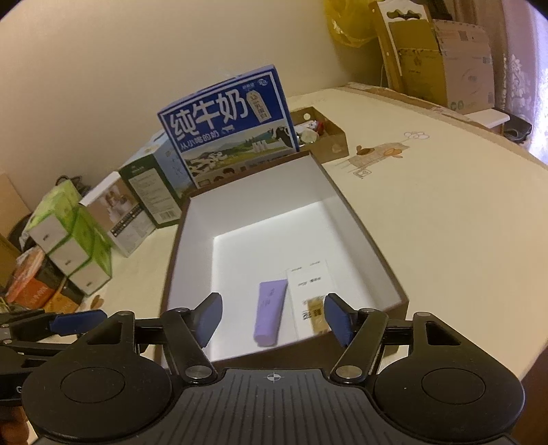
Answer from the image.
Pixel (420, 347) has a depth from the camera of 63 millimetres.
Pixel (327, 61) appears at a camera distance of 1094 millimetres.
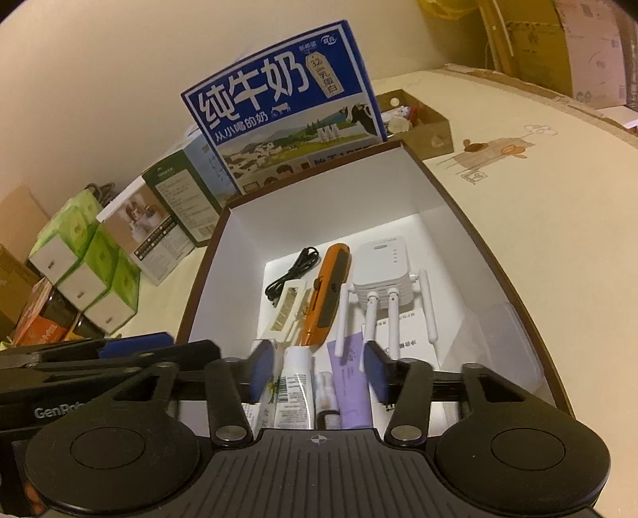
Pixel (203, 70) has a depth from the camera of 856 millimetres.
Pixel (396, 199) appears at a camera distance of 384 millimetres.
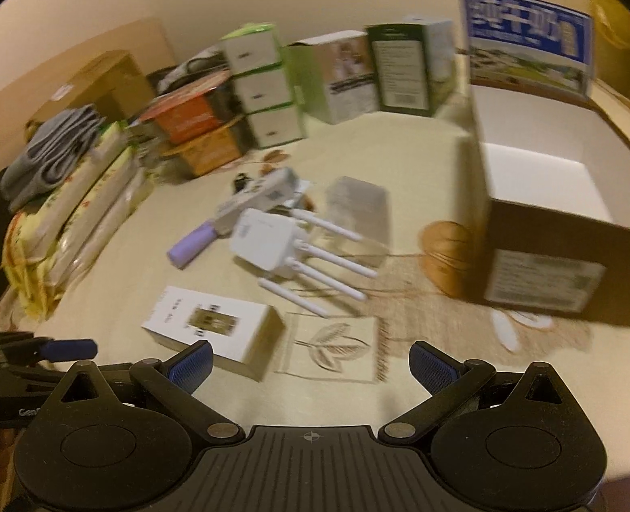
Pixel (176, 114) has a depth from the camera of 470 millimetres.
Pixel (119, 86) appears at a camera distance of 582 millimetres.
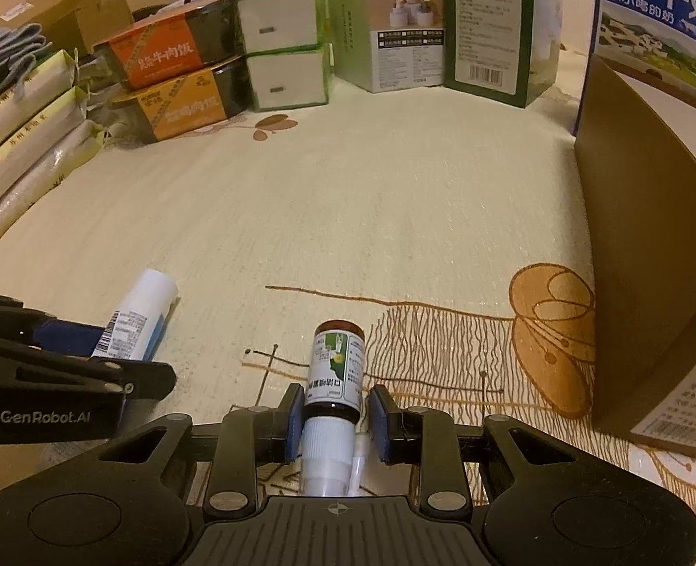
Pixel (569, 326) has a depth from the camera of 185 millimetres.
Pixel (270, 444) appears at a camera distance of 89 millimetres.
